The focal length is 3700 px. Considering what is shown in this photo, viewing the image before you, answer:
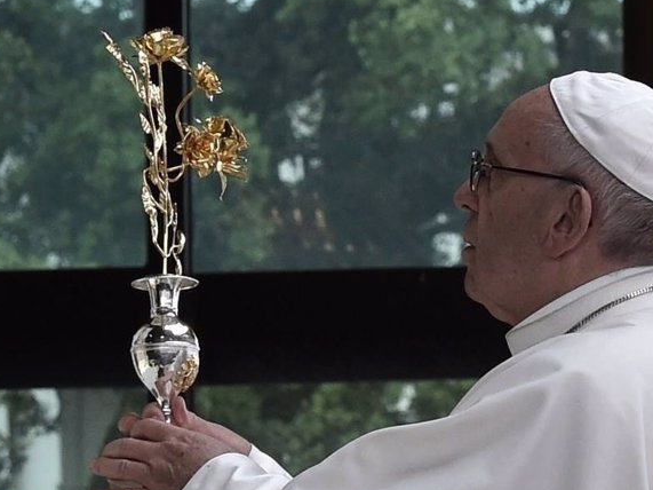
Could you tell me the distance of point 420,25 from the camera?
12.8m

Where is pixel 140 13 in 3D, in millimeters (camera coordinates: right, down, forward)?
(-638, -792, 12656)

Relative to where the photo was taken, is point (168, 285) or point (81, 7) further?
point (81, 7)

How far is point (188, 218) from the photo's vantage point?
39.8 feet

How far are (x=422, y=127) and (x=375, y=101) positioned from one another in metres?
0.20

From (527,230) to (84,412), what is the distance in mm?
7237

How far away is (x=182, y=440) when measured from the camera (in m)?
5.43

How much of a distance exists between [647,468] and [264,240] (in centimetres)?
786

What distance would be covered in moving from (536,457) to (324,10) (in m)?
8.04

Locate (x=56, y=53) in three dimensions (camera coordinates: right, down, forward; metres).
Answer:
(-0.95, -0.67, 13.01)

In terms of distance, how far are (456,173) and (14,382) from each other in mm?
1667

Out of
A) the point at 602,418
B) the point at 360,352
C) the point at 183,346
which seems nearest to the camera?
the point at 602,418

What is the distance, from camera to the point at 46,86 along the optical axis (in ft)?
42.7

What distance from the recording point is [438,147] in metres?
12.6

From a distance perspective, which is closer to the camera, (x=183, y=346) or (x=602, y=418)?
(x=602, y=418)

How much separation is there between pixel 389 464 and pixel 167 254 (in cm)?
114

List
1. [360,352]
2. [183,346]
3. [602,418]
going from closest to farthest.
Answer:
[602,418], [183,346], [360,352]

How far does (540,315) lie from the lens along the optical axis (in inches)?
208

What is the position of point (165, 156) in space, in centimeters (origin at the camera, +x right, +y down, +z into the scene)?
(-26, -14, 596)

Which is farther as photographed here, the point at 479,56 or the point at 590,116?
the point at 479,56

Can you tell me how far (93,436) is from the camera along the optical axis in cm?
1241

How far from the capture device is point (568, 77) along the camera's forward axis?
5.56 meters

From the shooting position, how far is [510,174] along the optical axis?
17.6 feet
